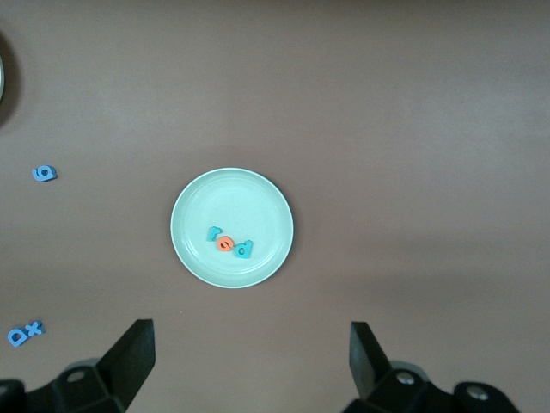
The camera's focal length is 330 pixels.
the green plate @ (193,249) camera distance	56 centimetres.
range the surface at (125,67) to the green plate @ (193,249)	32 centimetres.
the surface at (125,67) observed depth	53 centimetres.
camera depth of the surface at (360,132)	54 centimetres.
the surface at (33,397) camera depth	10 centimetres.
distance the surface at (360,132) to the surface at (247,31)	24 centimetres.
